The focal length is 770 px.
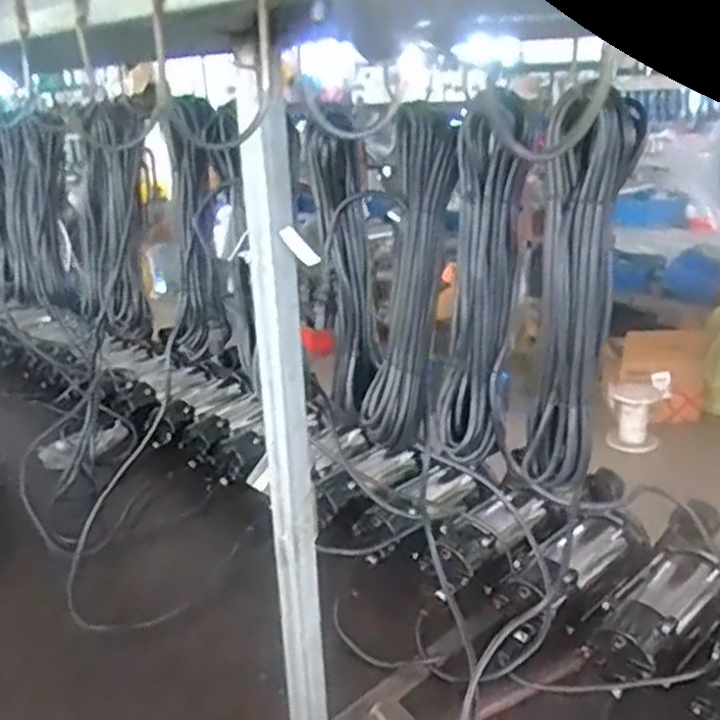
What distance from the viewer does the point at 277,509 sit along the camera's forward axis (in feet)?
2.424

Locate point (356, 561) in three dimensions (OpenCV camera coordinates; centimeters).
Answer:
(-0.5, 29.4, 112.7)

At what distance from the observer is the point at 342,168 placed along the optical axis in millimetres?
832

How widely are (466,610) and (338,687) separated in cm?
20.3

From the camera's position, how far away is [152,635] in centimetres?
100.7

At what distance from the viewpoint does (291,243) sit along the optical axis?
2.161 feet

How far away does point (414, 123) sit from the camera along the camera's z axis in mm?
750

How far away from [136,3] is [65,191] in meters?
0.923

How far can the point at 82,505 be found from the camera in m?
1.285

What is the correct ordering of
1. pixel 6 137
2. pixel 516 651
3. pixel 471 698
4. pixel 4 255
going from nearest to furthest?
pixel 471 698
pixel 516 651
pixel 6 137
pixel 4 255

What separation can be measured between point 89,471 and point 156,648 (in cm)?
40.0

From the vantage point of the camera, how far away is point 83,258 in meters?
1.344

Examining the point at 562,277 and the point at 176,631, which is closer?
the point at 562,277

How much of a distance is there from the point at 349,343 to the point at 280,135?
29.6cm

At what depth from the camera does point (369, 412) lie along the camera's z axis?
2.733 feet

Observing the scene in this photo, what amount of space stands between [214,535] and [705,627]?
28.20 inches

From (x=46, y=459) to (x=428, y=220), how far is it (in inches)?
41.05

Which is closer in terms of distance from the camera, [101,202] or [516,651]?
[516,651]

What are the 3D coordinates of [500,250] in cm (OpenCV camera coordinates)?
(13.2, -10.4, 72.8)

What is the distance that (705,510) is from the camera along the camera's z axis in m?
1.010

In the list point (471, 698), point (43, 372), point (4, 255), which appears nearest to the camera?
point (471, 698)

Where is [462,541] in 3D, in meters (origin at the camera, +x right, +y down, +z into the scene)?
(0.139, 0.246, 1.049)

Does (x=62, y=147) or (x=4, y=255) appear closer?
(x=62, y=147)
